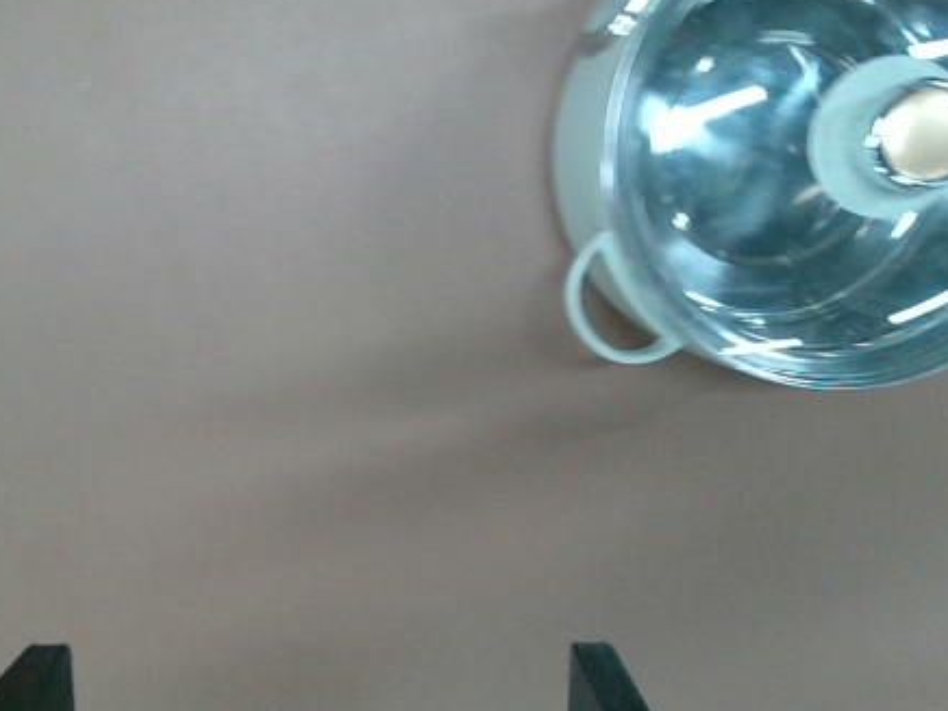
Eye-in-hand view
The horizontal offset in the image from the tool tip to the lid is 20.7 centimetres to the right.
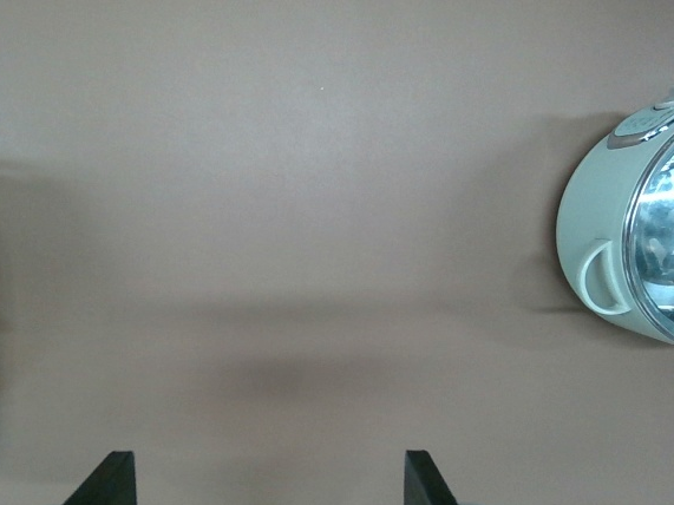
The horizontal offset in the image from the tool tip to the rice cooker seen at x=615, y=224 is 29.7 centimetres to the right.
